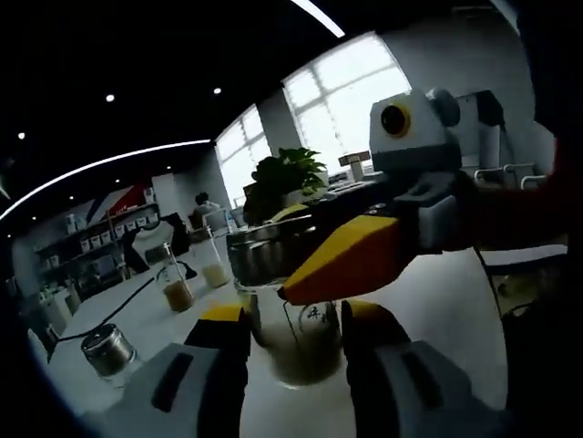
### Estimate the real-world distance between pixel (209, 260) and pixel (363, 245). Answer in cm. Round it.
Looks like 34 cm.

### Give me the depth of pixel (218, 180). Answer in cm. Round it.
The camera is 432 cm from pixel (218, 180).

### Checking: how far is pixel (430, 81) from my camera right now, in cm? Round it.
Estimated at 134 cm.

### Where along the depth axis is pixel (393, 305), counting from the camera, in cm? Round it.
It's roughly 16 cm from the lens.

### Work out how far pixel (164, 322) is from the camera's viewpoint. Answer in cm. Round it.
23 cm or so.

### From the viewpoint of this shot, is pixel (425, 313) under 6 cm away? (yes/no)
no

